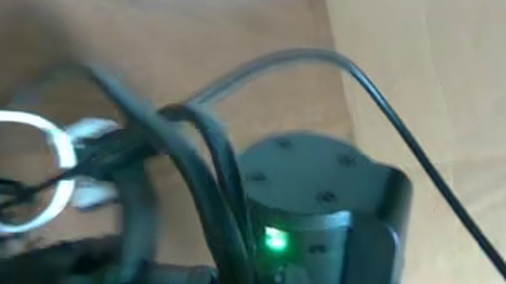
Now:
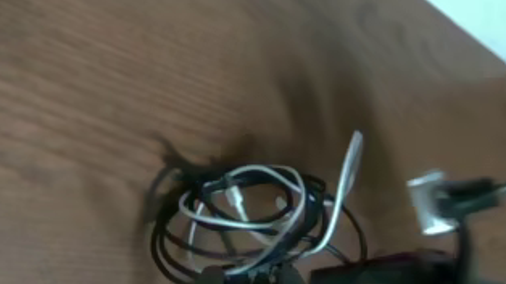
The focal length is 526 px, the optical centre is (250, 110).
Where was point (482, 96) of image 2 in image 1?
[283, 0]
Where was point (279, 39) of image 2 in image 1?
out of view
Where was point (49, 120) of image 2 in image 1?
out of view
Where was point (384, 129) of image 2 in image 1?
[167, 68]
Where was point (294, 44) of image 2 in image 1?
out of view
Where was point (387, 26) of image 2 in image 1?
out of view
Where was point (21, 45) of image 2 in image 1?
out of view
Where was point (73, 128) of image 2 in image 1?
out of view
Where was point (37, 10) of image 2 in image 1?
out of view
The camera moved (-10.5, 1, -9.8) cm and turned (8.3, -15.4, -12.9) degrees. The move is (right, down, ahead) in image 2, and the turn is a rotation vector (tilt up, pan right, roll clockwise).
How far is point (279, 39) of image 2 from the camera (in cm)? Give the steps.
Same point in image 1: out of view, so can't triangulate
Estimated depth ≈ 54.1 cm
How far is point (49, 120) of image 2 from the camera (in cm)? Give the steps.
Same point in image 1: out of view, so can't triangulate
Estimated depth ≈ 35.9 cm
